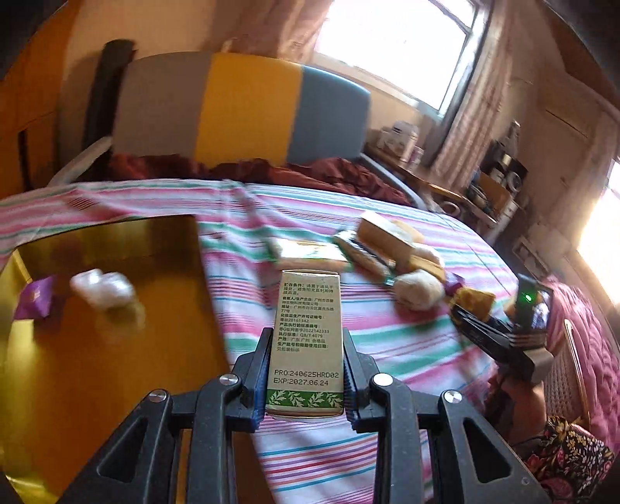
Operator: Set the gripper width for the cream carton: how wide is it in millimetres? Number only.
Robot: 29
Operator: Please report the distance between the lens and the cream carton. In millimetres, please. Number only.
Robot: 84
